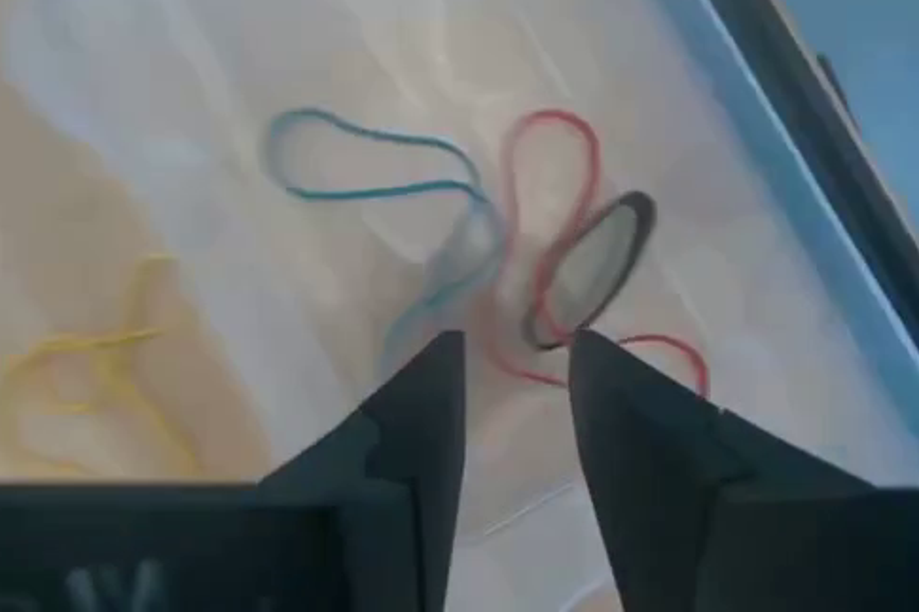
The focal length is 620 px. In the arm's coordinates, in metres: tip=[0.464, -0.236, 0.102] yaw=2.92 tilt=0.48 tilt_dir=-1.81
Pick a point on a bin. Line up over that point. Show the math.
Bin: pixel (849, 290)
Going straight down, the gripper lands at: (479, 362)
Offset right in the image ≈ 0.131 m
Offset up in the image ≈ 0.024 m
Image right, in the arm's axes = (cos(yaw), sin(yaw)) = (cos(2.92), sin(2.92)) = (-0.976, 0.220)
Image up, in the arm's axes = (-sin(yaw), cos(yaw)) = (-0.220, -0.976)
Move = offset right × image right + offset up × image up = 0.131 × (-0.976, 0.220) + 0.024 × (-0.220, -0.976) = (-0.133, 0.005) m
New position = tip + move = (0.464, -0.236) + (-0.133, 0.005) = (0.331, -0.231) m
Distance to move = √((-0.133)² + 0.005²) = 0.133 m
Lined up before moving (within 0.02 m)? 0.133 ≥ 0.02, so no
